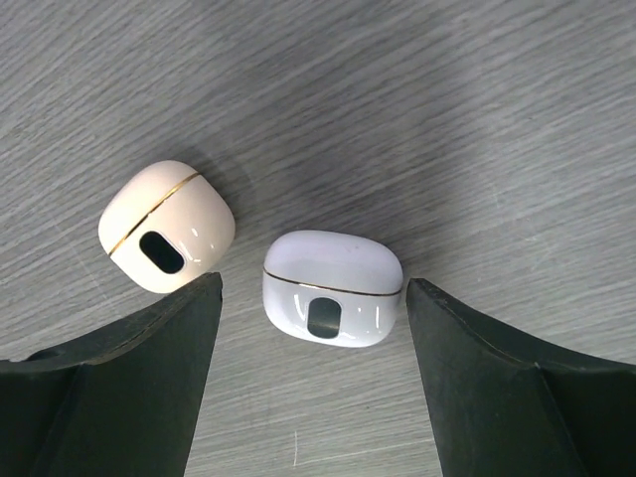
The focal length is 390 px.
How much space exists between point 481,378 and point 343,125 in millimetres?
95

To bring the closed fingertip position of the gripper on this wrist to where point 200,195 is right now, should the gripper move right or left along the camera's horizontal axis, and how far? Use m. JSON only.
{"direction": "left", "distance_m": 0.041}

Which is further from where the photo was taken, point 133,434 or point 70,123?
point 70,123

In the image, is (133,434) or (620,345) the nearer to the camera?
(133,434)

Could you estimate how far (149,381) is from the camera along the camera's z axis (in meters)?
0.087

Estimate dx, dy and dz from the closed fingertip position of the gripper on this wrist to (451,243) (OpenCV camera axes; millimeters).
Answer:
(54, -16, 0)

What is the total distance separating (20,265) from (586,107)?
0.255 metres

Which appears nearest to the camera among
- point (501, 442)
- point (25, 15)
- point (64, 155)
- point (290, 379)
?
point (501, 442)

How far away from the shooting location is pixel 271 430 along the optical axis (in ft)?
0.680

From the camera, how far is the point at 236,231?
0.164 meters

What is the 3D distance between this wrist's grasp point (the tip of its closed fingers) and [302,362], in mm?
55

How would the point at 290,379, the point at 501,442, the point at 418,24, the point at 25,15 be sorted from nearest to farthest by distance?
the point at 501,442, the point at 418,24, the point at 25,15, the point at 290,379

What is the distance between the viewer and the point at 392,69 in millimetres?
130

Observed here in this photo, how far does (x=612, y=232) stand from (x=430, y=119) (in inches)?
3.01

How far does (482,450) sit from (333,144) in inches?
4.12

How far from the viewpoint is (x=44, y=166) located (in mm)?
171

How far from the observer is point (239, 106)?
0.144m

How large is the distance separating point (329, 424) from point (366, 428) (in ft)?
0.061

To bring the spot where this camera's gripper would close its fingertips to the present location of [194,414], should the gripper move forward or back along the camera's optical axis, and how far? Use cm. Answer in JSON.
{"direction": "back", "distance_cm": 3.2}

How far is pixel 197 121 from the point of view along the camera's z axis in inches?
5.88

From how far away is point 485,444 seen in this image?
0.261 feet

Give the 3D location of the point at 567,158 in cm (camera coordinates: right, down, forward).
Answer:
(8.4, -2.7, 13.0)

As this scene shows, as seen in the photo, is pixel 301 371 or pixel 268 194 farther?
pixel 301 371

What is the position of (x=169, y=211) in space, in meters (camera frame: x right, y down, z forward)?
(-0.054, -0.010, 0.140)

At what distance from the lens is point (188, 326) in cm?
11.1

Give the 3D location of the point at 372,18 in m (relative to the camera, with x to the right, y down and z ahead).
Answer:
(0.017, -0.071, 0.125)

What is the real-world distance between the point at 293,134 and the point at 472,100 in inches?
2.48
